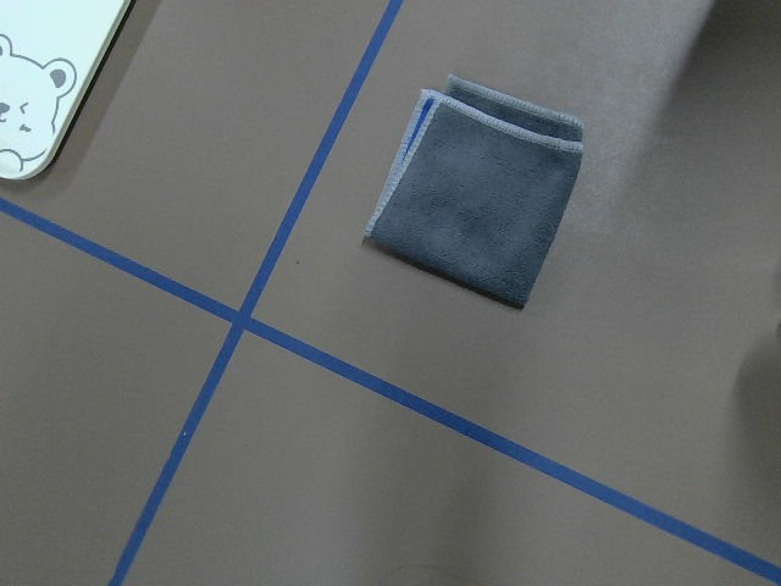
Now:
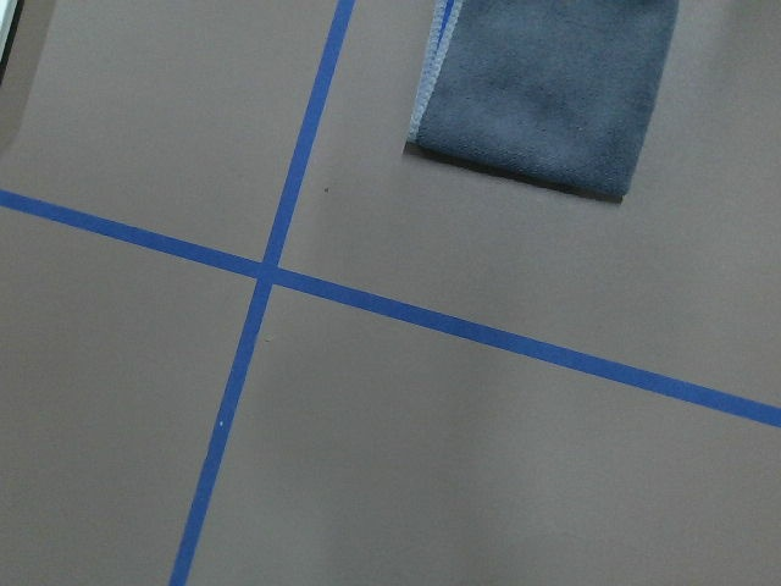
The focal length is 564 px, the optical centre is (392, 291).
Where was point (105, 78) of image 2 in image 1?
[145, 148]
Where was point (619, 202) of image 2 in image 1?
[520, 308]
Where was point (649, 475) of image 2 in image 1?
[511, 531]
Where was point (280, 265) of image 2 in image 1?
[252, 315]
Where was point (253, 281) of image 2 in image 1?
[229, 325]
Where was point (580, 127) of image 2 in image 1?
[496, 247]
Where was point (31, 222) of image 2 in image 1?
[68, 250]
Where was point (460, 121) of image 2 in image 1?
[406, 227]
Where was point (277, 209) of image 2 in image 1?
[258, 271]
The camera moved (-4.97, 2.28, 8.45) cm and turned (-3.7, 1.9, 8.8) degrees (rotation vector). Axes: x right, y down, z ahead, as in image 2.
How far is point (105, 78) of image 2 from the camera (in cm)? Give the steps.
In image 1: (145, 148)
Lens distortion: small
With the camera's turn undone = (145, 148) rotated by (3.7, -1.9, -8.8) degrees = (95, 149)
Shift in y = 149 − 78 = 71 px
Pixels from centre = 149 − 291 = -142 px
Depth = (focal length × move down − pixels from centre × move ahead) / shift = (564 × 2.28 − (-142) × 8.45) / 71 = (1285.92 − (-1199.9)) / 71 = 2485.82 / 71 = 35.0 cm
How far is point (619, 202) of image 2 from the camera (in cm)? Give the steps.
In image 1: (520, 308)
Lens distortion: small
With the camera's turn undone = (520, 308) rotated by (3.7, -1.9, -8.8) degrees = (499, 253)
Shift in x = 499 − 619 = -120 px
Pixels from centre = 499 − 392 = 107 px
Depth = (focal length × move right − pixels from centre × move ahead) / shift = (564 × (-4.97) − 107 × 8.45) / (-120) = (-2803.08 − 904.15) / (-120) = -3707.23 / (-120) = 30.9 cm
